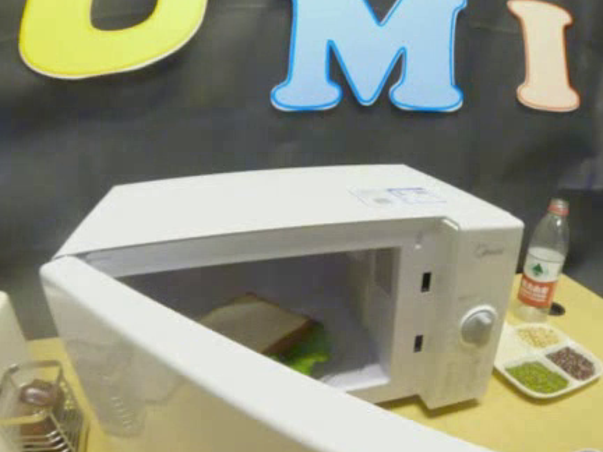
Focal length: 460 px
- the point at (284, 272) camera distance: 61 cm
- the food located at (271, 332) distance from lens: 55 cm
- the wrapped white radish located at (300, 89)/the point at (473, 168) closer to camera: not in this picture
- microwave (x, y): (313, 297)
